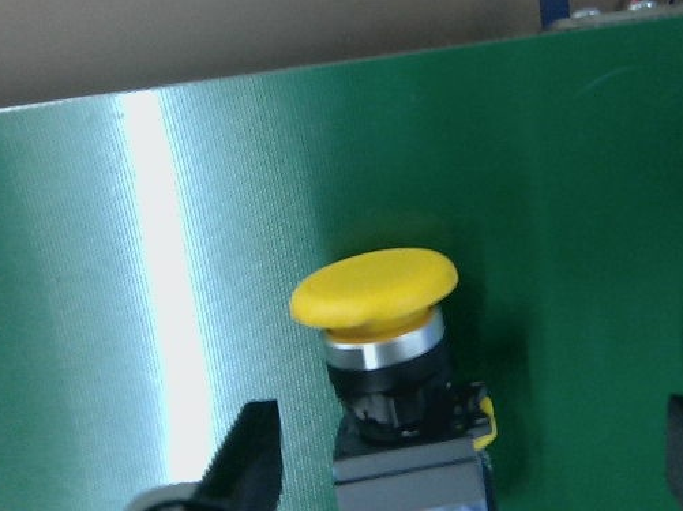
how far left right up down to get on the yellow button at 372,296
I need it in cm.
=> 2.3cm left and 3.5cm up should do it.
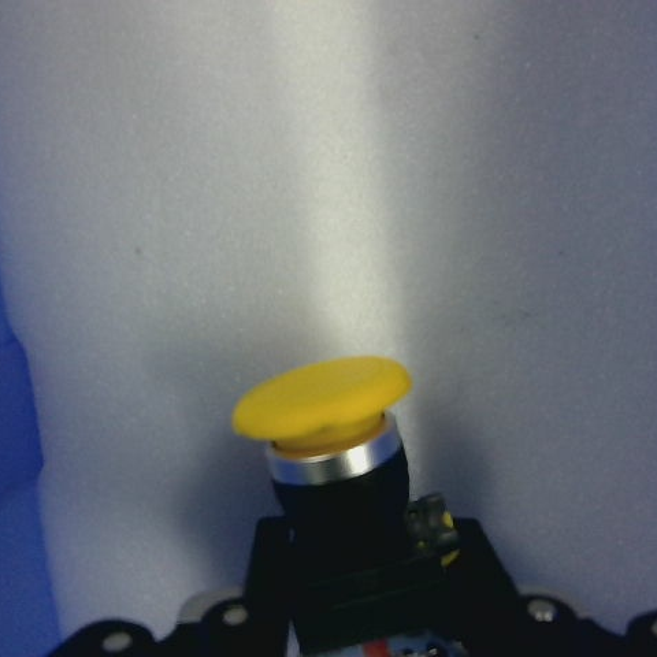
how far left right up down to get on the yellow button at 316,407
I need it in cm.
=> 1.3cm left and 4.4cm up should do it.
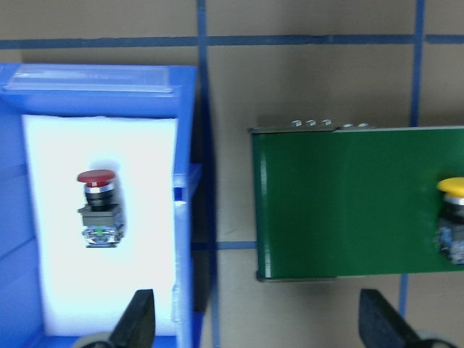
how far left right up down to get on the yellow button at 453,185
I need it in cm.
=> 20.5cm right and 2.9cm up should do it.
